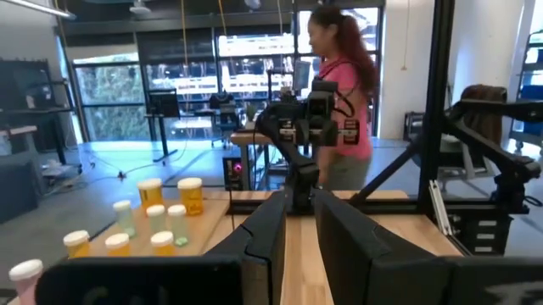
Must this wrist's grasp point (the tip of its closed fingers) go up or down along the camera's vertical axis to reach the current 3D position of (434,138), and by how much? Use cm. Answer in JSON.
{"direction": "up", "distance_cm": 6.5}

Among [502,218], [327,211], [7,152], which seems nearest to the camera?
[327,211]

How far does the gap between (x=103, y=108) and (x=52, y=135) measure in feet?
4.114

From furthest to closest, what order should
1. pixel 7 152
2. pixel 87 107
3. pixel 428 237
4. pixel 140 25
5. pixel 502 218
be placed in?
pixel 87 107 > pixel 140 25 > pixel 7 152 > pixel 502 218 > pixel 428 237

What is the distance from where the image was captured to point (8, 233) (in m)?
2.325

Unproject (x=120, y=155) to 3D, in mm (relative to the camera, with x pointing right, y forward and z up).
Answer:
(-2543, 4502, -6)

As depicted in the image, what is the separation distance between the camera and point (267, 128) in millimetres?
927

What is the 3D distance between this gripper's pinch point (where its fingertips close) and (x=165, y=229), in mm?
397

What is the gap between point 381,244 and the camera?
0.207ft

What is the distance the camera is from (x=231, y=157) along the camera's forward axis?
287.9 cm

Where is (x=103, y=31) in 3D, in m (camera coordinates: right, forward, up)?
(-2.778, 4.410, 2.004)

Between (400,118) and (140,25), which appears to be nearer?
(140,25)

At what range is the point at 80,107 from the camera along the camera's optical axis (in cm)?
468.2

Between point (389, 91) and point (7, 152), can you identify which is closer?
point (7, 152)

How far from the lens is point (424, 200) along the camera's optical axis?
2.646 feet

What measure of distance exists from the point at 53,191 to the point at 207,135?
7.383 feet

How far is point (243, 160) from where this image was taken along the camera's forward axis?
7.280ft

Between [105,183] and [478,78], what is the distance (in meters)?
5.406

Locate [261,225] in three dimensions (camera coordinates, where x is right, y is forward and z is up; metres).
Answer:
(-0.003, 0.074, -0.019)

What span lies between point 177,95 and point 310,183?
12.503 feet

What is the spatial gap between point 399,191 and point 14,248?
9.085 ft

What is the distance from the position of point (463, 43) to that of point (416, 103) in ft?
3.544

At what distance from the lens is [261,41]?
170.84 inches

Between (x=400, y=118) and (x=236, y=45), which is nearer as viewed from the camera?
(x=236, y=45)

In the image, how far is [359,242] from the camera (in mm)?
64

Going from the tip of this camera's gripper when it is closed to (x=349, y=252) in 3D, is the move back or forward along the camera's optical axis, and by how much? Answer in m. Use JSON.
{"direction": "back", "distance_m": 0.041}

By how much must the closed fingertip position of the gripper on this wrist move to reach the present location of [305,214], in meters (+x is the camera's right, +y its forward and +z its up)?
(0.086, 0.731, -0.163)
